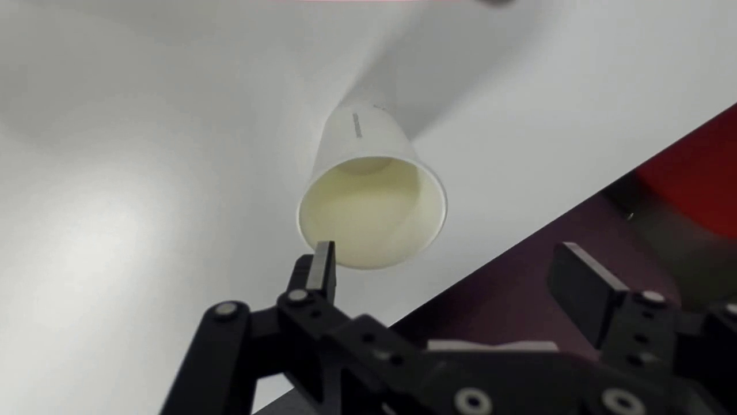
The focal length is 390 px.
Prompt: What depth would a depth sensor at the camera report for the small white cup located at 373,208? Reply in plain English.
Response: The small white cup located at 373,208 is at a depth of 25.9 centimetres.

Prompt: camera to the point at 135,33 distance pls
Reply in plain English.
Response: As far as I can tell, the point at 135,33 is 22.7 centimetres from the camera.

Prompt: how far apart the small white cup located at 373,208 and the point at 135,33
Reply in plain English.
Response: The real-world distance between the small white cup located at 373,208 and the point at 135,33 is approximately 17.4 centimetres.

Prompt: How much distance separates the camera from the point at 402,77? Reply in plain English.
Response: The point at 402,77 sits 25.3 centimetres from the camera.

Prompt: What's the distance from my viewpoint to the point at 610,208? Reply in plain English.
Response: The distance from the camera to the point at 610,208 is 44.7 centimetres.

Prompt: The point at 19,387 from the point at 191,19, distance? Reply in plain English.
Response: The direct distance between the point at 19,387 and the point at 191,19 works out to 46.1 centimetres.

Prompt: how far apart the point at 50,83 and the point at 402,77
Reply in plain English.
Response: The point at 50,83 and the point at 402,77 sit about 21.6 centimetres from each other.

Prompt: Depth to the point at 191,19, please. Reply in plain English.
Response: The point at 191,19 sits 22.4 centimetres from the camera.

